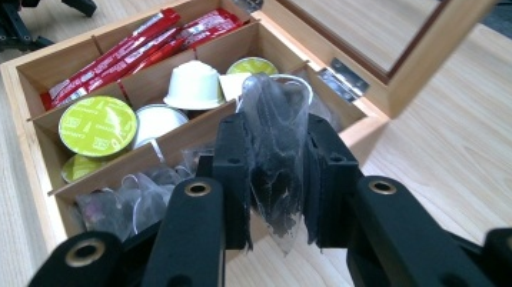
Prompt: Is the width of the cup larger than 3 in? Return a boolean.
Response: false

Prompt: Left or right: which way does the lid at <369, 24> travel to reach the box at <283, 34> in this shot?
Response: left

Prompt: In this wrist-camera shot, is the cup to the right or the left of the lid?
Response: left

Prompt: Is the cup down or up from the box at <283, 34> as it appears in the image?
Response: down

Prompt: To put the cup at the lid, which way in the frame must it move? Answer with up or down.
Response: up

